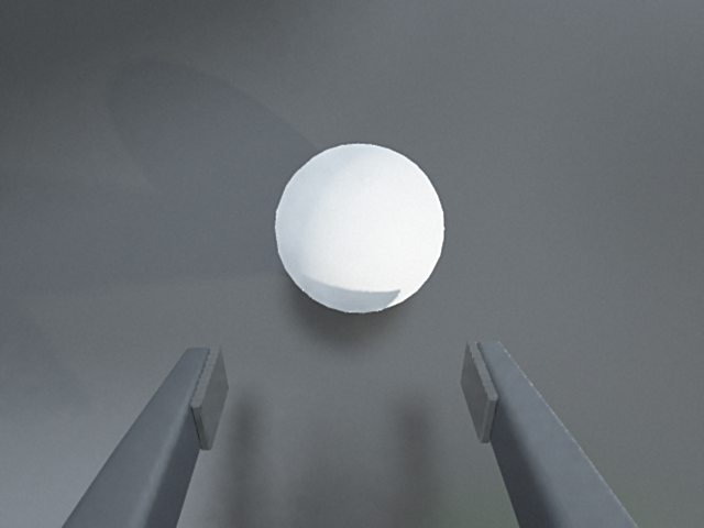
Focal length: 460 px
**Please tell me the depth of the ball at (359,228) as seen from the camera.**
Roughly 13.0 cm from the viewpoint.

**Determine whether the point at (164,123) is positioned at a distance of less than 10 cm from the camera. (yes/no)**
no

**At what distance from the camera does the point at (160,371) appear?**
16.1 cm from the camera.

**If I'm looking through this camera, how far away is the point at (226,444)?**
It's about 15.3 cm away.

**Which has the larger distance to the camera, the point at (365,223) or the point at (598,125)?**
The point at (598,125), it's more distant.

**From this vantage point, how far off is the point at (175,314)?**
17.0 cm from the camera.

